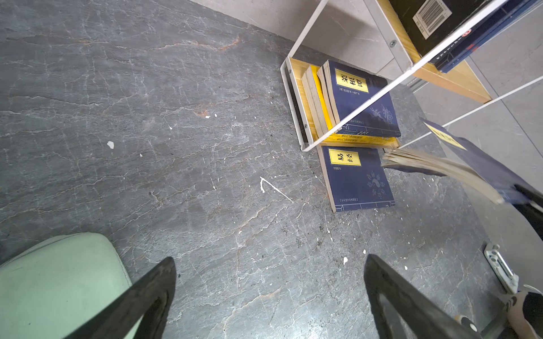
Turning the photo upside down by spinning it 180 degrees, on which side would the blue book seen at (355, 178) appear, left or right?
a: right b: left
b: left

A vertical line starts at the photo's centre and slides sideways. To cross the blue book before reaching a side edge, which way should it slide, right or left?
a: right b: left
a: right

